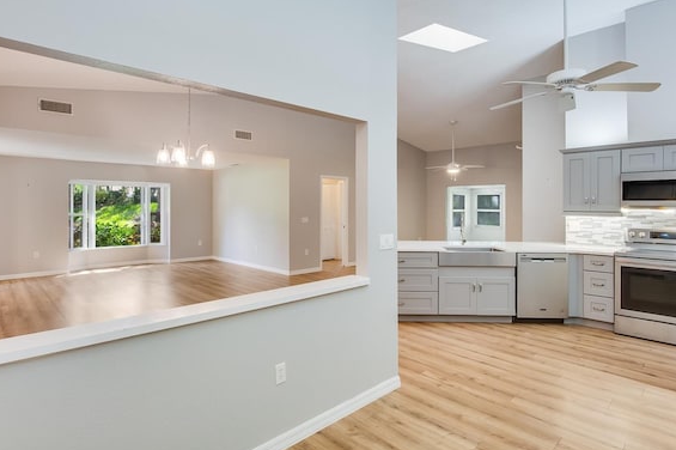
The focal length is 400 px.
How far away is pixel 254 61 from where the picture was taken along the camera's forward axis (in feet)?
6.93

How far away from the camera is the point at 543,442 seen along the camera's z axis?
236 cm

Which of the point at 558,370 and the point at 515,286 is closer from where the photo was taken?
the point at 558,370

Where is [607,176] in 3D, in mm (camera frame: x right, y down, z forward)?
(3092, -560, 4577)

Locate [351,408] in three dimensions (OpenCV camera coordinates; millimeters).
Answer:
(88, 1230, 2702)

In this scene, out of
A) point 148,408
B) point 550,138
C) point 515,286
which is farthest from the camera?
point 550,138

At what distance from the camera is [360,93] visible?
2721mm

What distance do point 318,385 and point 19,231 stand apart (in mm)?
7764

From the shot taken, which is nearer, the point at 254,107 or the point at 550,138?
the point at 550,138

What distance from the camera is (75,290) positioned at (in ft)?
21.3

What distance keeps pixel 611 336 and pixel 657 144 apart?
2.08 m

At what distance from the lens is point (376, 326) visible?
2920mm

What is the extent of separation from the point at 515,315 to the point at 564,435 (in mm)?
2312

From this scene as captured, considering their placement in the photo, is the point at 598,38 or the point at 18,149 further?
the point at 18,149

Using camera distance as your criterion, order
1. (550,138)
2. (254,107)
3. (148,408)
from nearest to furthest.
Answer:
(148,408)
(550,138)
(254,107)

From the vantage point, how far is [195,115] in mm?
6284

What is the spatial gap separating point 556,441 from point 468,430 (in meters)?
0.49

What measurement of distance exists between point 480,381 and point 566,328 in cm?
197

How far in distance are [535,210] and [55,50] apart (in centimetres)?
591

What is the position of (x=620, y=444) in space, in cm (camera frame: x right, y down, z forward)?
(162, 126, 233)

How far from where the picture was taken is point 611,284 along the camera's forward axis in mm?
4343

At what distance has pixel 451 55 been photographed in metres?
5.48

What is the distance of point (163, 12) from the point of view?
1.75 metres
